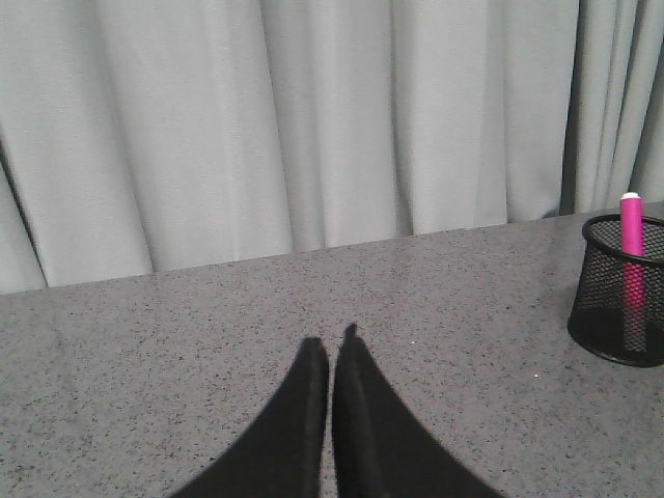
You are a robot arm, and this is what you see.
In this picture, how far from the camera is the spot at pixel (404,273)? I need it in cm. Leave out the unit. 55.3
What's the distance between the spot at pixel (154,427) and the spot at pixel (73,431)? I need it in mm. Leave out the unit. 57
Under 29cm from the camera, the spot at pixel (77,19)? no
